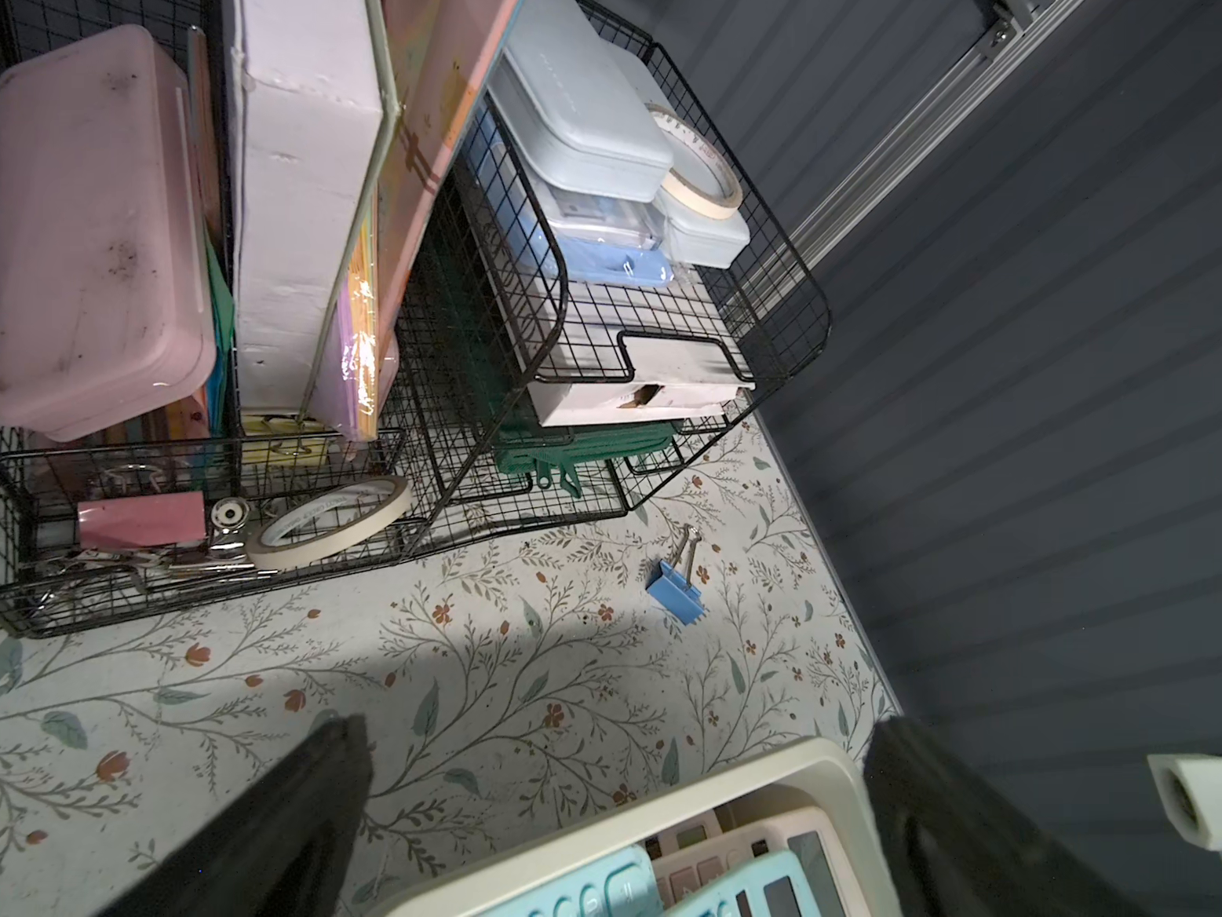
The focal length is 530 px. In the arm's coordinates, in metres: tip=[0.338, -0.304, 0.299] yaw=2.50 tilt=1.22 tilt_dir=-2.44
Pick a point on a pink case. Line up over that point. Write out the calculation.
Pink case: at (101, 349)
Going straight down, the gripper lands at: (338, 853)
Gap right in the image ~ -0.161 m
Gap up in the image ~ 0.151 m
Image right, in the arm's axes = (cos(yaw), sin(yaw)) = (cos(2.50), sin(2.50)) = (-0.801, 0.598)
Image up, in the arm's axes = (-sin(yaw), cos(yaw)) = (-0.598, -0.801)
Move = gap right * image right + gap up * image up = -0.161 * (-0.801, 0.598) + 0.151 * (-0.598, -0.801) = (0.039, -0.217) m
New position = tip + move = (0.338, -0.304) + (0.039, -0.217) = (0.377, -0.521) m
Distance to move = sqrt(0.039**2 + (-0.217)**2) = 0.220 m
Already lined up (within 0.02 m)? 0.220 >= 0.02, so no
